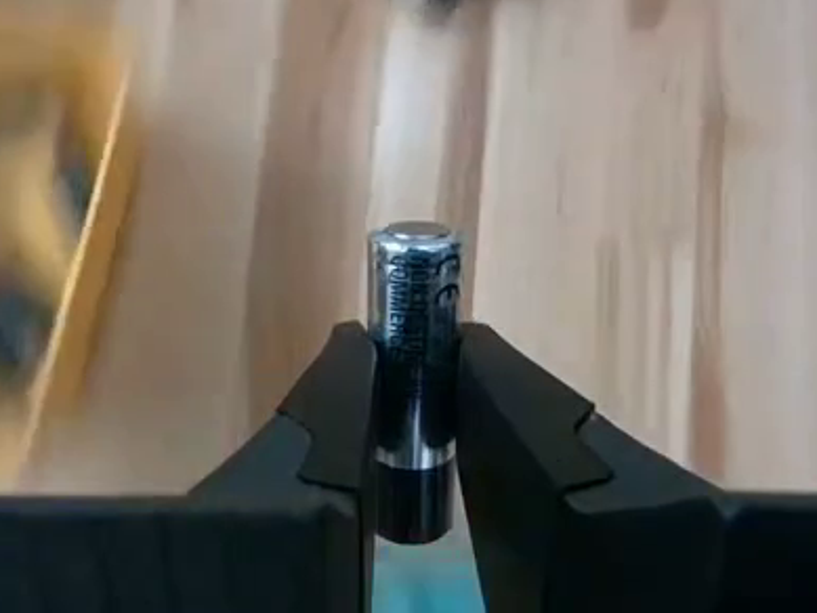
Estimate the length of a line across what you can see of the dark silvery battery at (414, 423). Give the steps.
True span ≈ 4.6 cm
Edges: (414, 223), (414, 542)
Span in the image = 542 - 223 = 319 px
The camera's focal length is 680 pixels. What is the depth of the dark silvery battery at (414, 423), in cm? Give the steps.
Distance = focal length · true span / span in the image = 680 · 4.6 / 319 = 9.8 cm
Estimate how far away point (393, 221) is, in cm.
26.6
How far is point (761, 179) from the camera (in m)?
0.275
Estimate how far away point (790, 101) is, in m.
0.280
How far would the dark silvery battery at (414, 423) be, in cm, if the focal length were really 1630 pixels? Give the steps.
Distance = focal length · true span / span in the image = 1630 · 4.6 / 319 = 23.5 cm
